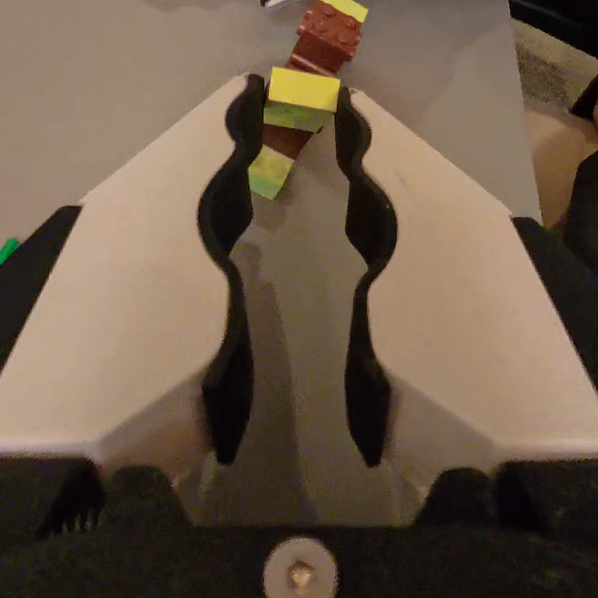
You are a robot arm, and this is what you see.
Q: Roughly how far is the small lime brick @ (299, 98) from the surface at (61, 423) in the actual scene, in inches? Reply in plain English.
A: The 3D distance between the small lime brick @ (299, 98) and the surface at (61, 423) comes to 3.5 inches.
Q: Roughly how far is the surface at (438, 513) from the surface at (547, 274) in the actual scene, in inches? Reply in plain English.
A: The 3D distance between the surface at (438, 513) and the surface at (547, 274) comes to 1.5 inches.
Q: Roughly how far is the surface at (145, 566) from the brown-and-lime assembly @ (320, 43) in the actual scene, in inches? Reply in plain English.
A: The 3D distance between the surface at (145, 566) and the brown-and-lime assembly @ (320, 43) comes to 5.0 inches.
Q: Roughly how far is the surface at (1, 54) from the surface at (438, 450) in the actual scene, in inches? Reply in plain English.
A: The 3D distance between the surface at (1, 54) and the surface at (438, 450) comes to 6.6 inches.
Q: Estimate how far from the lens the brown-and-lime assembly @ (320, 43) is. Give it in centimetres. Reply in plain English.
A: The z-distance from the camera to the brown-and-lime assembly @ (320, 43) is 14.8 centimetres.
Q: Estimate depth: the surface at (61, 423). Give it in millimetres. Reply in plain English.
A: The surface at (61, 423) has a depth from the camera of 71 millimetres.
